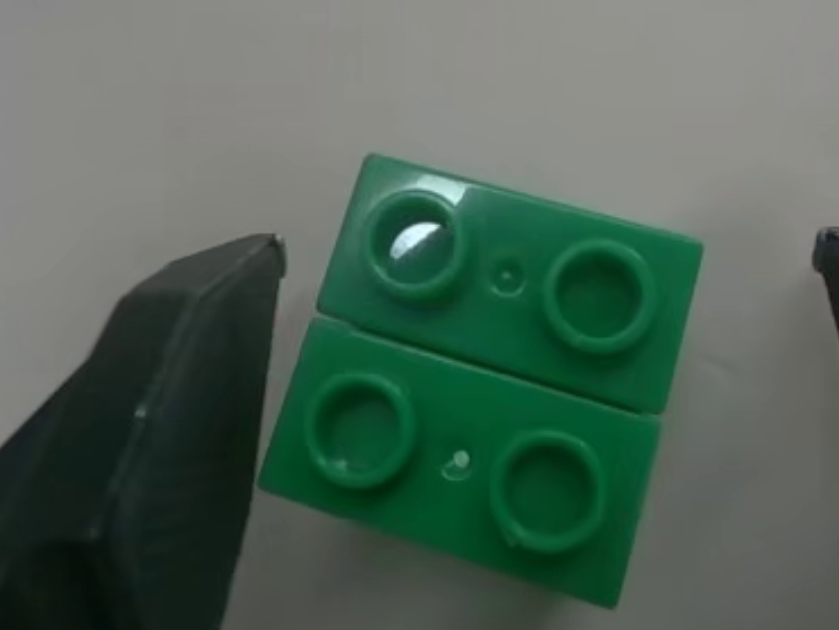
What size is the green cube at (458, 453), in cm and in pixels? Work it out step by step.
True size ≈ 3.6 cm
Endpoints: (288, 396), (638, 515)
Size in the image = √((638 − 288)² + (515 − 396)²) = 370 px
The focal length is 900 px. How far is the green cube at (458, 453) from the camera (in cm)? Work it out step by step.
Depth = focal length × true size ÷ size in the image = 900 × 3.6 ÷ 370 = 8.8 cm
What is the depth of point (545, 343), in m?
0.089
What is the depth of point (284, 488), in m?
0.088
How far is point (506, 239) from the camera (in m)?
0.092
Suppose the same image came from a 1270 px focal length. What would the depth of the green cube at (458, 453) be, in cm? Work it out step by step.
Depth = focal length × true size ÷ size in the image = 1270 × 3.6 ÷ 370 = 12.4 cm
